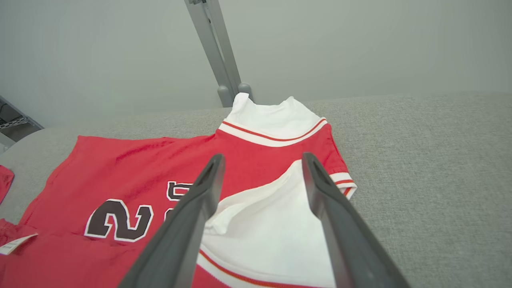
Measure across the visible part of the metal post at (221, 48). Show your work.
True size ≈ 7.6 cm
Edges: (206, 54), (231, 45)
Size in the image = √((231 - 206)² + (54 - 45)²) = 27 px
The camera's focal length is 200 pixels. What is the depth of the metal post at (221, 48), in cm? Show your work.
Distance from the camera = focal length · true size / size in the image = 200 · 7.6 / 27 = 56.3 cm
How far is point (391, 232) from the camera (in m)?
0.171
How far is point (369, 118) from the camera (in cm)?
27.0
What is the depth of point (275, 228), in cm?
18.2
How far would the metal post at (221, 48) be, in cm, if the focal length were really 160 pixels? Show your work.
Distance from the camera = focal length · true size / size in the image = 160 · 7.6 / 27 = 45.0 cm
